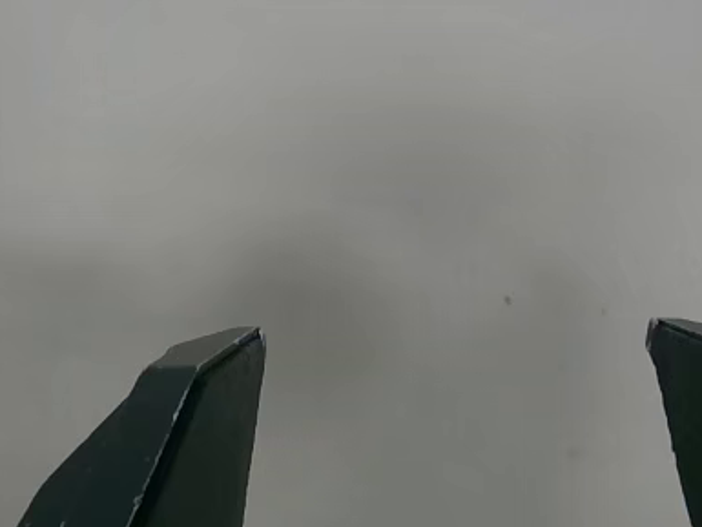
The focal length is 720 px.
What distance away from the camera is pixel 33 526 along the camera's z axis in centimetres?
6.1

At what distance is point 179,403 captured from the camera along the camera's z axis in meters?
0.07

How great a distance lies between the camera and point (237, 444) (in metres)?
0.09

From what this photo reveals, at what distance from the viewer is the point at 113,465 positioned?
0.07 metres

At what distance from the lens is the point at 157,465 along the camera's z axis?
0.07m

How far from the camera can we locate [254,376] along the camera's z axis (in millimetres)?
96

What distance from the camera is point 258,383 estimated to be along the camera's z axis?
3.89 inches

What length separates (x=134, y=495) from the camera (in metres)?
0.06
